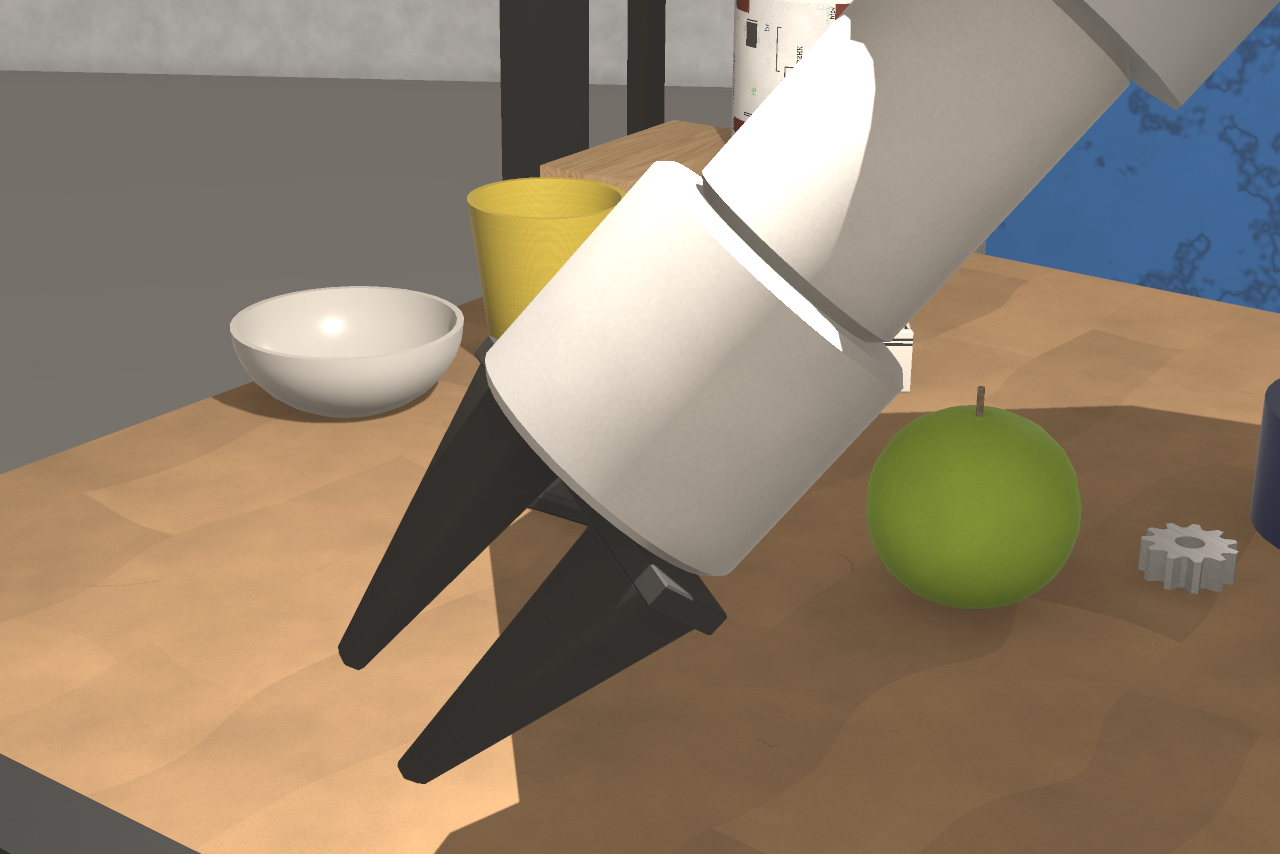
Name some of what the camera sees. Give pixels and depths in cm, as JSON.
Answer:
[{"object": "gear", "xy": [1188, 558], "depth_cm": 71.8}]

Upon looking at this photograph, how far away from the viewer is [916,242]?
0.403m

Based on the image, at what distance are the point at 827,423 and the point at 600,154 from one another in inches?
24.58

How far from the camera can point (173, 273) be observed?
3.121m

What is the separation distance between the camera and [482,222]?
0.884 meters

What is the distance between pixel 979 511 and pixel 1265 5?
29.4 cm

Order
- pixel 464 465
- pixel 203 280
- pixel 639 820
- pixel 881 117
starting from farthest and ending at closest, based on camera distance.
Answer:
pixel 203 280
pixel 639 820
pixel 464 465
pixel 881 117

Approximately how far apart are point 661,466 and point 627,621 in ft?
0.107

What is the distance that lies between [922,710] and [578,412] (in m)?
0.271

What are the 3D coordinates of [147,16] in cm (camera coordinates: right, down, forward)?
(-106.5, -88.8, 443.4)

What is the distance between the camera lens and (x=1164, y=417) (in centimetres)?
87.8

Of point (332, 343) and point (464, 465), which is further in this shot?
point (332, 343)

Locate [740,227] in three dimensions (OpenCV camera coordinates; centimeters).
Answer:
(2.0, -4.0, 40.7)

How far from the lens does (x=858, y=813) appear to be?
585 mm

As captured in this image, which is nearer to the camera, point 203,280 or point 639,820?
point 639,820

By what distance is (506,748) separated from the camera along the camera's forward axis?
61.7 centimetres

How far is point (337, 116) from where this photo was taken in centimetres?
411.2

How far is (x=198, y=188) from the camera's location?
3586 millimetres
